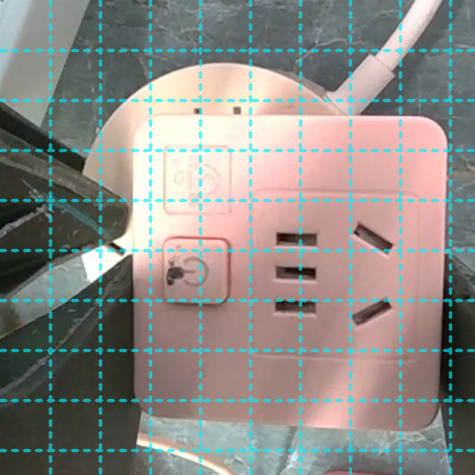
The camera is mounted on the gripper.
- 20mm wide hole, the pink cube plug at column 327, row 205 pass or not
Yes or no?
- no
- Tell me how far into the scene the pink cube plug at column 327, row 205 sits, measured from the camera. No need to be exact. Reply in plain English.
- About 119mm.
